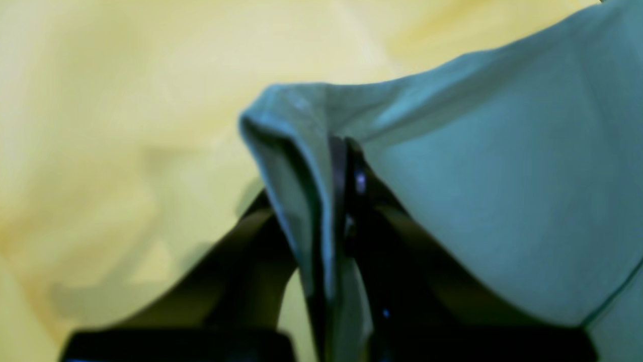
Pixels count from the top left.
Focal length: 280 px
Relative to the camera, the point at (314,81) sits at a depth of 0.174 meters.
In terms of distance to the camera, between the point at (110,81) and the point at (490,252) the larger belongs to the point at (490,252).
From where the picture was taken, the point at (84,20) is about 0.145 meters away.
The point at (32,46) is at a depth of 0.137 meters.
In camera coordinates, the point at (19,235) has a depth of 0.121 meters.
The photo places the point at (163,209) at a depth of 0.137 meters.
The direct distance between the point at (314,81) and the point at (32,46) works out to 0.144 meters.
